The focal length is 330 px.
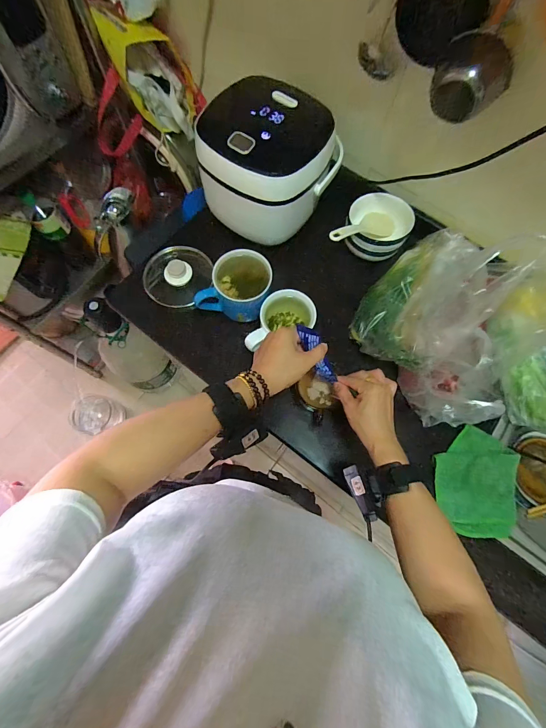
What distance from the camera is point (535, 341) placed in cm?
51.8

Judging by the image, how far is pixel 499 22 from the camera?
1.232 ft

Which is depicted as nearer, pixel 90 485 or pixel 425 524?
pixel 90 485

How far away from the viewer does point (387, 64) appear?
484 mm

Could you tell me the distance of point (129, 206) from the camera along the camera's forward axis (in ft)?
2.64

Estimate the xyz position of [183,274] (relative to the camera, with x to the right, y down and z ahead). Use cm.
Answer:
(-16.8, -17.0, 61.6)

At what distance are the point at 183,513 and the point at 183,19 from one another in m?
0.92

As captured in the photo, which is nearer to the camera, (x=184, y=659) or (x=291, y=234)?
(x=184, y=659)

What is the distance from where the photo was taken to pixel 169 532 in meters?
0.21

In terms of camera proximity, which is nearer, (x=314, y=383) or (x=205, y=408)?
(x=205, y=408)

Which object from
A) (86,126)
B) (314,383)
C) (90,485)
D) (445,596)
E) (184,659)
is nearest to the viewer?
(184,659)

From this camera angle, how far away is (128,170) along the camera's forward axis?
0.96m

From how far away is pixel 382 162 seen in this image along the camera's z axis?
0.64 meters

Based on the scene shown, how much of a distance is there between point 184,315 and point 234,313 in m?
0.09

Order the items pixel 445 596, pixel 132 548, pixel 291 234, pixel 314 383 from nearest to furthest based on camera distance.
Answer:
pixel 132 548 → pixel 445 596 → pixel 314 383 → pixel 291 234

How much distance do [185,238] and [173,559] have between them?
2.371ft

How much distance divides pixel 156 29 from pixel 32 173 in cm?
40.0

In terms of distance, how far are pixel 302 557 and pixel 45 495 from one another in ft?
0.63

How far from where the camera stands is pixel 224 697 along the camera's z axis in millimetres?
148

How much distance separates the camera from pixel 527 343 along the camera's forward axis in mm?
528

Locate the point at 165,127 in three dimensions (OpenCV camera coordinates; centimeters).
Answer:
(-26.8, -59.0, 81.4)

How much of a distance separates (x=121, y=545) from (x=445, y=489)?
0.52m

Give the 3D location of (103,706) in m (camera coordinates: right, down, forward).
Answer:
(-0.069, 0.140, 0.134)
